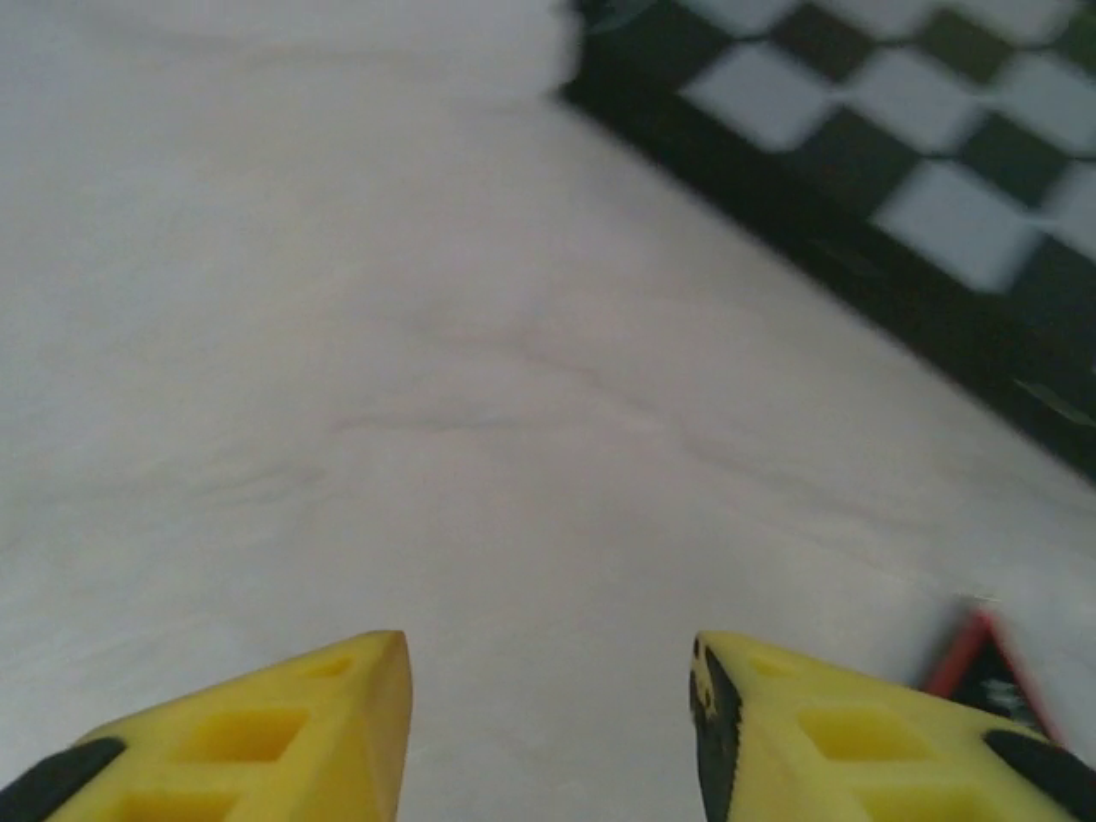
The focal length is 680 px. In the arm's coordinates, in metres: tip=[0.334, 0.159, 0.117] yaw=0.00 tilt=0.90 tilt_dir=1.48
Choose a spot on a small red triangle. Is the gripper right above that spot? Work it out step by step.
Small red triangle: at (976, 660)
Spot straight below the gripper: (507, 695)
Offset right in the picture ≈ 0.136 m
Offset up in the picture ≈ 0.008 m
Picture right, in the arm's axes = (cos(yaw), sin(yaw)) = (cos(0.00), sin(0.00)) = (1.000, 0.000)
Picture up, in the arm's axes = (-sin(yaw), cos(yaw)) = (0.000, 1.000)
Move = offset right · picture right + offset up · picture up = 0.136 · (1.000, 0.000) + 0.008 · (0.000, 1.000) = (0.136, 0.008) m
Target = tip + move = (0.334, 0.159) + (0.136, 0.008) = (0.470, 0.167) m
Distance to move = √(0.136² + 0.008²) = 0.136 m
Lined up (within 0.02 m)? 0.136 ≥ 0.02, so no
